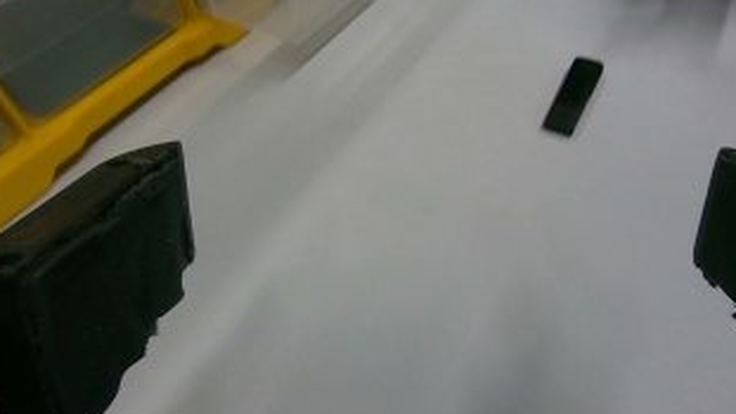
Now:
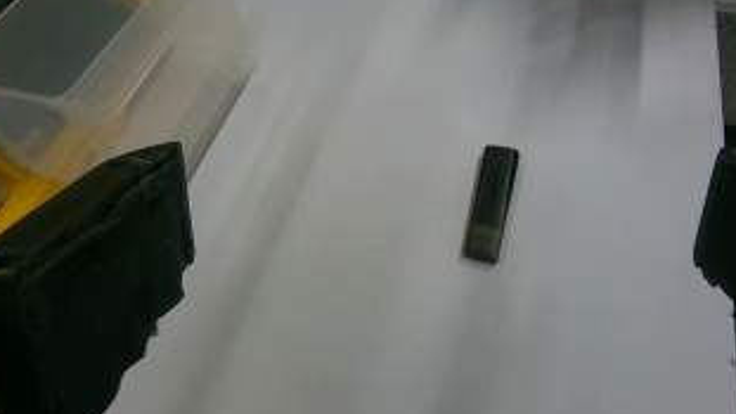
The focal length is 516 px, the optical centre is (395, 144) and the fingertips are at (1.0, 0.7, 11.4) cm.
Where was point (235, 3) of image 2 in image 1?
out of view
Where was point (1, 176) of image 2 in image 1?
[183, 8]
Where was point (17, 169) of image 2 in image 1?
[197, 5]
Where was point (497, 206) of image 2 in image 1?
[580, 94]
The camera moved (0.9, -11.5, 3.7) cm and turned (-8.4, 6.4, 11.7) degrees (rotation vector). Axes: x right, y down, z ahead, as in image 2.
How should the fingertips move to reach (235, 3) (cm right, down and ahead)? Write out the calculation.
Same point in image 1: out of view, so can't triangulate
Depth by eye ≈ 28.0 cm
Right of the camera = (x - centre x) · depth / focal length = (235 - 395) · 28.0 / 516 = -8.7 cm
Down from the camera = (y - centre y) · depth / focal length = (3 - 144) · 28.0 / 516 = -7.7 cm
Offset = (right, down, depth) - fingertips = (-8.7, -7.7, 28.0) - (1.0, 0.7, 11.4) = (-9.7, -8.4, 16.6) cm
Between the fingers? no
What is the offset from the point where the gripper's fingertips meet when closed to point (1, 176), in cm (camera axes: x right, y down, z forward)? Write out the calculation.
Same point in image 1: (183, 8)
Lens distortion: small
Corrected for the turn = (183, 8) rotated by (8.4, -6.4, -11.7) degrees = (66, -29)
Disparity in y = -29 - 176 = -205 px
Pixels from centre = -29 - 144 = -173 px
Depth = (focal length · move down - pixels from centre · move ahead) / disparity = (516 · (-11.5) - (-173) · 3.7) / (-205) = (-5934 - (-640.1)) / (-205) = -5293.9 / (-205) = 25.8 cm
Right of the camera ≈ -20.0 cm
Down from the camera ≈ 1.6 cm
Offset = (right, down, depth) - fingertips = (-20.0, 1.6, 25.8) - (1.0, 0.7, 11.4) = (-21.0, 0.9, 14.4) cm
Between the fingers? no
